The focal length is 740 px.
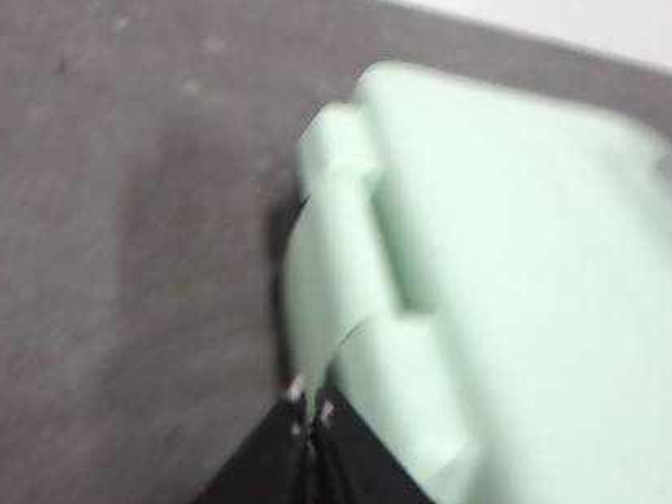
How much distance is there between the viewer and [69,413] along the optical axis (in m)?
0.257

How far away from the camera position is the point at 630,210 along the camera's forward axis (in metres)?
0.313

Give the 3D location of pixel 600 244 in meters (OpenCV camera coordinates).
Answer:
(0.099, -0.003, 0.283)

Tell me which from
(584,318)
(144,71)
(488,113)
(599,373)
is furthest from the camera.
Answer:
(144,71)

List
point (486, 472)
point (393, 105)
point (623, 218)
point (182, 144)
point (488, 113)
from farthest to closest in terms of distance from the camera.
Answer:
point (182, 144), point (488, 113), point (393, 105), point (623, 218), point (486, 472)

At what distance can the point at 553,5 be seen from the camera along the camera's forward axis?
2.498ft

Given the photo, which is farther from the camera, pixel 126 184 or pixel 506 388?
pixel 126 184

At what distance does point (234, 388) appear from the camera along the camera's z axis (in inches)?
11.39

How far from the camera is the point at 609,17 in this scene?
0.783 m

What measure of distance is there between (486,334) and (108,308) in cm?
15.7

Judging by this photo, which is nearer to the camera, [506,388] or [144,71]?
[506,388]

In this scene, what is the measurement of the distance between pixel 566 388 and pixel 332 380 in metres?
0.069

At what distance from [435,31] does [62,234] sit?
487 mm

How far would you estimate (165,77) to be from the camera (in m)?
0.469

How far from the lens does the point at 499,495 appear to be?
0.615 feet

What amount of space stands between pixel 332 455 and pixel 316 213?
190 mm

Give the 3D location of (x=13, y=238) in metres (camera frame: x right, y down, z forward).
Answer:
(-0.137, -0.006, 0.313)

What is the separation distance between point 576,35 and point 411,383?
0.677 metres

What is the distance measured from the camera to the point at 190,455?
260mm

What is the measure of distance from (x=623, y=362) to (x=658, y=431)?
0.025 metres

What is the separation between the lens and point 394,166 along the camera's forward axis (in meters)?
0.293

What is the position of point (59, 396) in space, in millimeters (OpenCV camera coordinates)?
(-97, 51, 261)
